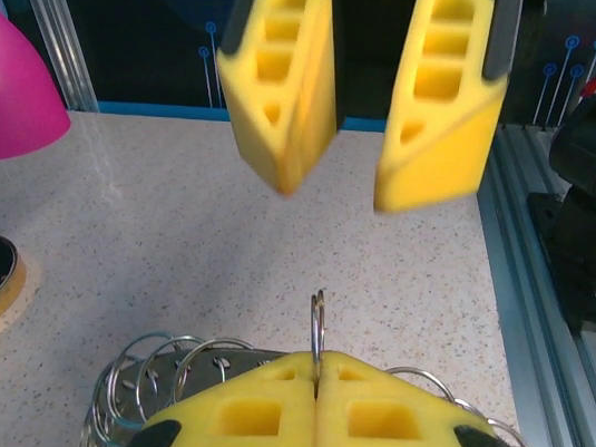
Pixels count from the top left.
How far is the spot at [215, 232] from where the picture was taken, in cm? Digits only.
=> 47
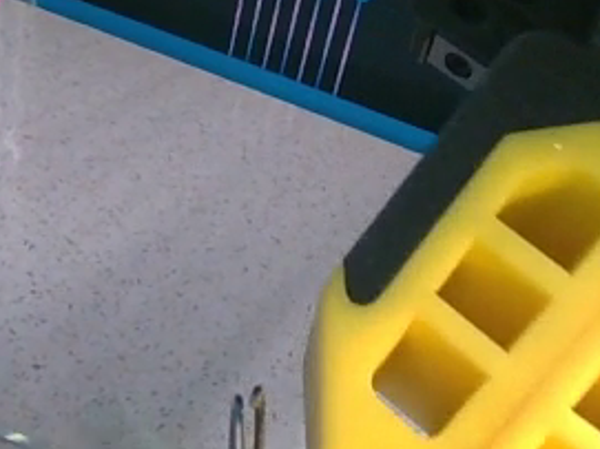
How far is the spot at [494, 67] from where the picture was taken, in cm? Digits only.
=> 10
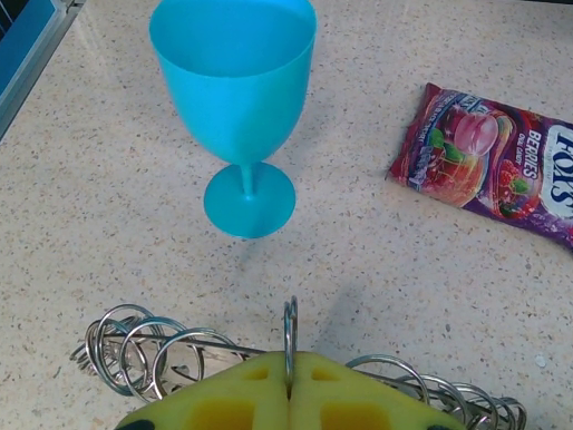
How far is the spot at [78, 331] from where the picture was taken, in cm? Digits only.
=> 30
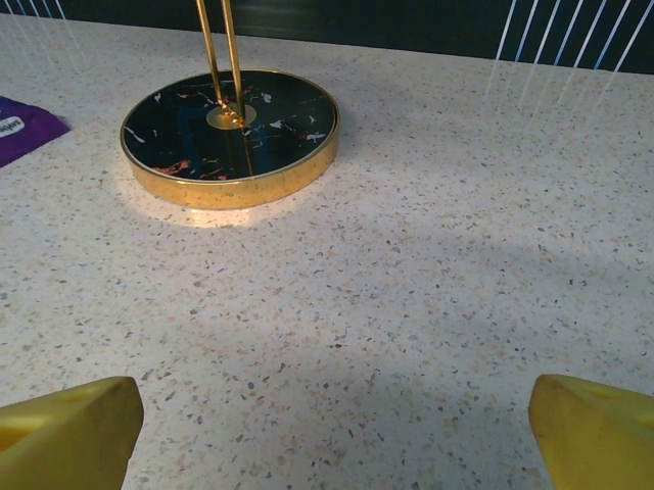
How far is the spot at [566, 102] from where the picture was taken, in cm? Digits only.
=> 34
